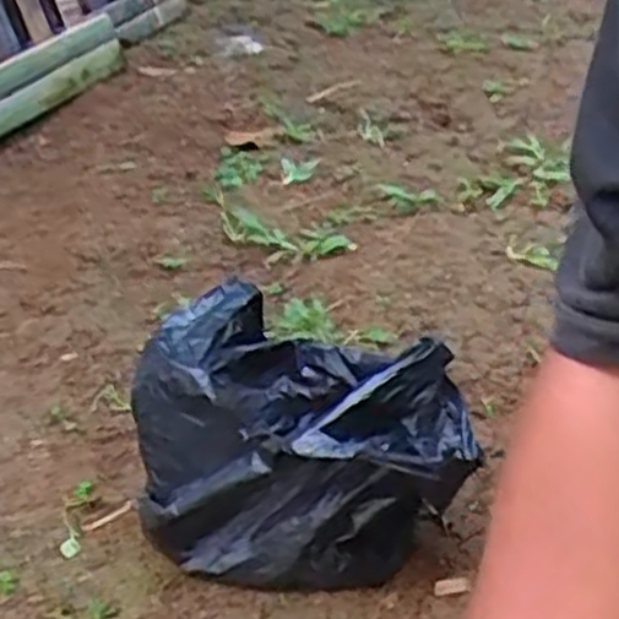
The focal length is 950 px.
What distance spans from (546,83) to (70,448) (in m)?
0.692

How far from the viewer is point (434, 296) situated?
0.800 meters

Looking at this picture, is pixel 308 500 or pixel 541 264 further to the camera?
pixel 541 264

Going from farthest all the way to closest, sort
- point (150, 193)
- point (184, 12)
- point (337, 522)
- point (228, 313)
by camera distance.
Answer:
1. point (184, 12)
2. point (150, 193)
3. point (228, 313)
4. point (337, 522)

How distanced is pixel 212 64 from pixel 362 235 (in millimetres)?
442

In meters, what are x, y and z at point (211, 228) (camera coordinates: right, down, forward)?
(-0.094, -0.077, 0.914)

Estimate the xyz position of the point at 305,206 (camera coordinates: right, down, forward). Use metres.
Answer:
(-0.004, -0.098, 0.921)

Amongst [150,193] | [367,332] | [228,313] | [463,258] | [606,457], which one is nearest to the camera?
[606,457]

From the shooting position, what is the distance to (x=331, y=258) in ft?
2.854

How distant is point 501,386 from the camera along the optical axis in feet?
2.303

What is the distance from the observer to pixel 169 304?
84.1 centimetres

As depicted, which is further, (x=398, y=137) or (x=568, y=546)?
(x=398, y=137)

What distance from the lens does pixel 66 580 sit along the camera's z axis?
1.918ft

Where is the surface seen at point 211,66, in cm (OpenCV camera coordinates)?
(-12.3, -30.4, 121.1)

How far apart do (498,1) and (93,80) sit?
22.87 inches

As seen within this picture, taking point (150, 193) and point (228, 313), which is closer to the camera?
point (228, 313)

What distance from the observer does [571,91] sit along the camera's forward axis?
108.8cm

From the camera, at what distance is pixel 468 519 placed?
59.7cm

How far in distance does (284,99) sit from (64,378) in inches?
19.51

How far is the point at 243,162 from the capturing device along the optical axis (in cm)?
99.4

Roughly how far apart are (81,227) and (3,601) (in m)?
0.426

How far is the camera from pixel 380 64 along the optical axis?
1188mm
